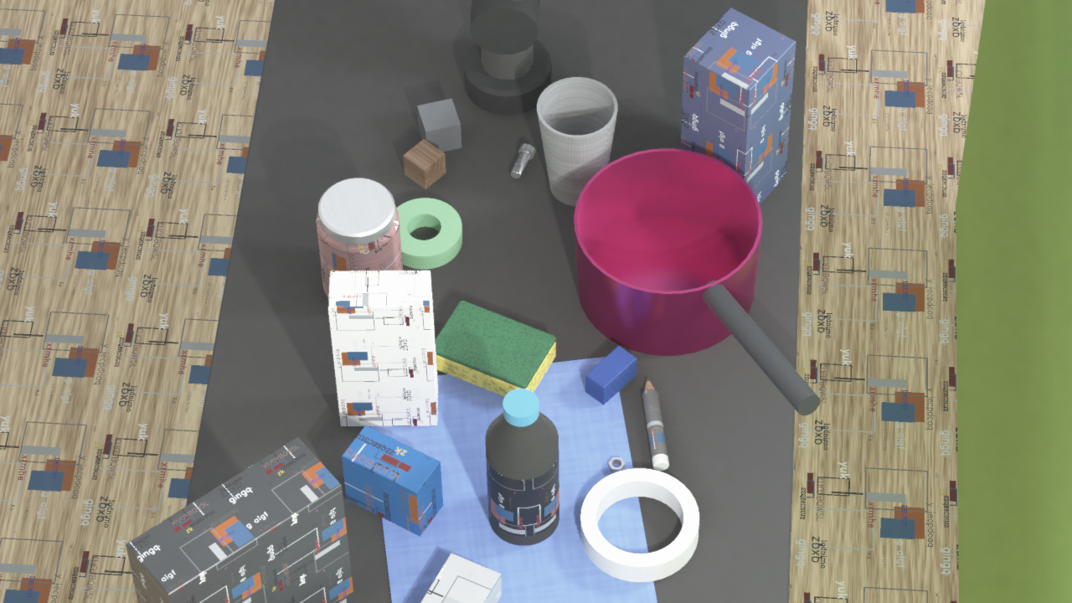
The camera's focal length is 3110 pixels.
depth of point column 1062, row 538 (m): 2.7
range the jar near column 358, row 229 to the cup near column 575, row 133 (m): 0.3
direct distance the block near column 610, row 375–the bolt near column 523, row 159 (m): 0.3
